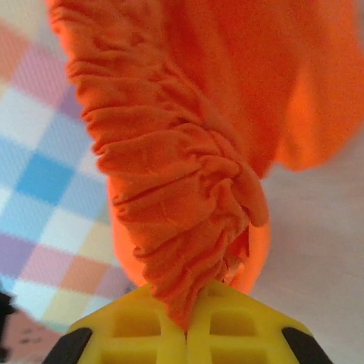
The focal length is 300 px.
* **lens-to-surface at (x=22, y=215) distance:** 573 mm
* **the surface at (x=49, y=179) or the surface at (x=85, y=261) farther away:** The surface at (x=85, y=261)
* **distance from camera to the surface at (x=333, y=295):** 370 mm
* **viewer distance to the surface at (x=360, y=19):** 520 mm
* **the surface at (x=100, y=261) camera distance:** 688 mm
